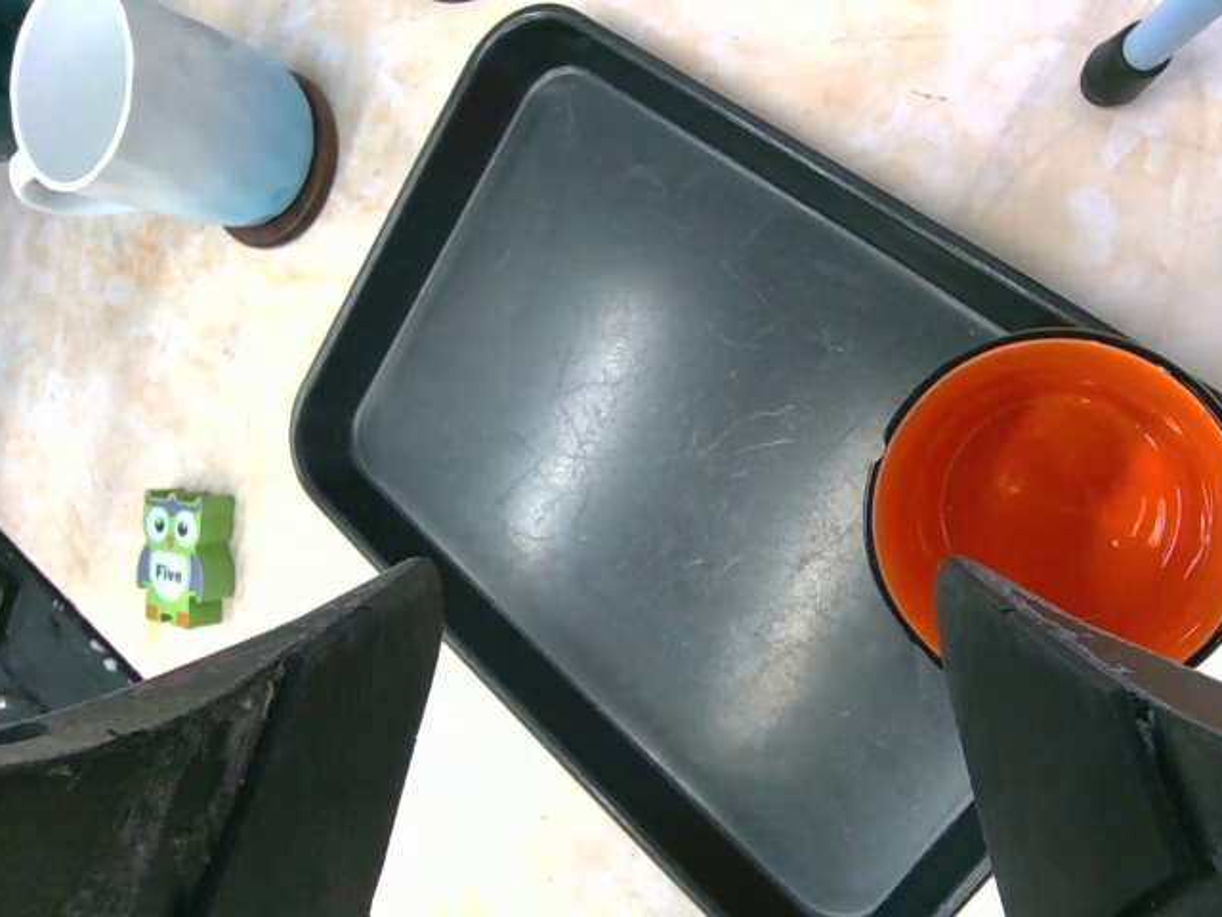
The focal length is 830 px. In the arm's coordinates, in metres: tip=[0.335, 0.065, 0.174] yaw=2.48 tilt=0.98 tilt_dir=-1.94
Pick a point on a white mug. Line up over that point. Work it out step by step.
White mug: at (159, 115)
Spot straight below the gripper: (871, 544)
Gap right in the image ≈ -0.270 m
Gap up in the image ≈ 0.173 m
Image right, in the arm's axes = (cos(yaw), sin(yaw)) = (cos(2.48), sin(2.48)) = (-0.789, 0.614)
Image up, in the arm's axes = (-sin(yaw), cos(yaw)) = (-0.614, -0.789)
Move = gap right · image right + gap up · image up = -0.270 · (-0.789, 0.614) + 0.173 · (-0.614, -0.789) = (0.107, -0.302) m
New position = tip + move = (0.335, 0.065) + (0.107, -0.302) = (0.442, -0.237) m
Distance to move = √(0.107² + (-0.302)²) = 0.320 m
Lined up before moving (within 0.02 m)? 0.320 ≥ 0.02, so no
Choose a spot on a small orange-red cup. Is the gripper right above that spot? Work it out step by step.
Small orange-red cup: at (1075, 469)
Spot straight below the gripper: (871, 544)
Gap right in the image ≈ 0.067 m
Gap up in the image ≈ 0.026 m
Image right, in the arm's axes = (cos(yaw), sin(yaw)) = (cos(2.48), sin(2.48)) = (-0.789, 0.614)
Image up, in the arm's axes = (-sin(yaw), cos(yaw)) = (-0.614, -0.789)
Move = gap right · image right + gap up · image up = 0.067 · (-0.789, 0.614) + 0.026 · (-0.614, -0.789) = (-0.069, 0.021) m
New position = tip + move = (0.335, 0.065) + (-0.069, 0.021) = (0.266, 0.086) m
Distance to move = √((-0.069)² + 0.021²) = 0.072 m
Lined up (within 0.02 m)? 0.072 ≥ 0.02, so no
